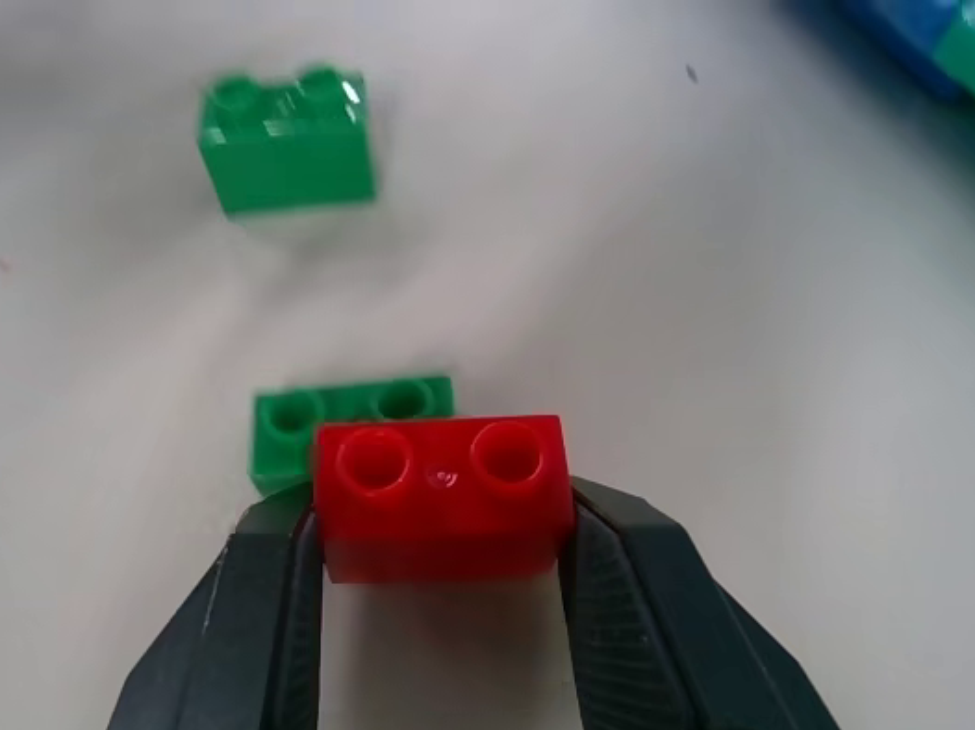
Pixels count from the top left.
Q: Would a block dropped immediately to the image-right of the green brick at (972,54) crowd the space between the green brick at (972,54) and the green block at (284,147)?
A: no
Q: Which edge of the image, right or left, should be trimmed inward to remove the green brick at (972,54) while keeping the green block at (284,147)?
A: right
